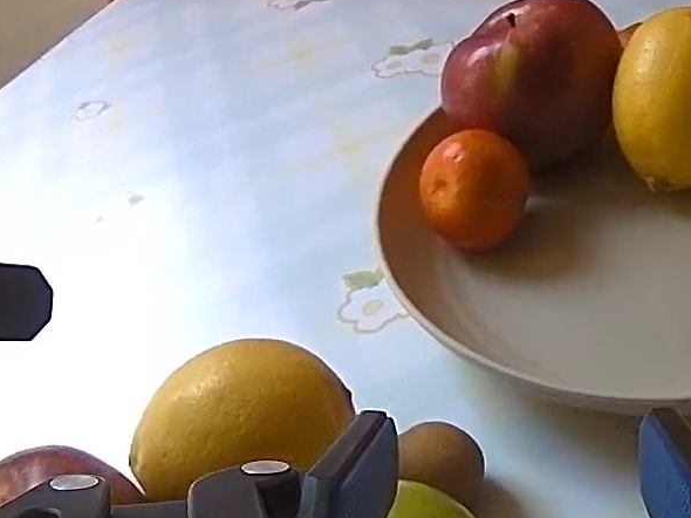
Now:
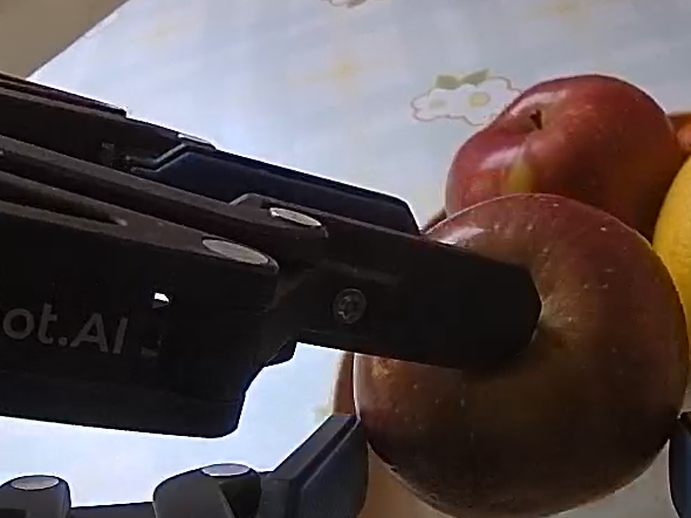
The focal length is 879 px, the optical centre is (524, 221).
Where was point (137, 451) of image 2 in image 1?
[179, 340]
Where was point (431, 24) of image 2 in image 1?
[372, 14]
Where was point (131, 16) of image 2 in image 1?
[81, 41]
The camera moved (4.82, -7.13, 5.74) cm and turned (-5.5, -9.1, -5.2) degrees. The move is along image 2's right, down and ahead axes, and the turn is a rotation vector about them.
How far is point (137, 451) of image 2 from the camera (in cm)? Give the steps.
Same point in image 1: (179, 340)
Lens distortion: too large to triangulate
Estimated depth ≈ 26.1 cm
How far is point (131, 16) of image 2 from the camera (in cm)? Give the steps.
Same point in image 1: (81, 41)
Lens distortion: too large to triangulate
Estimated depth ≈ 51.3 cm
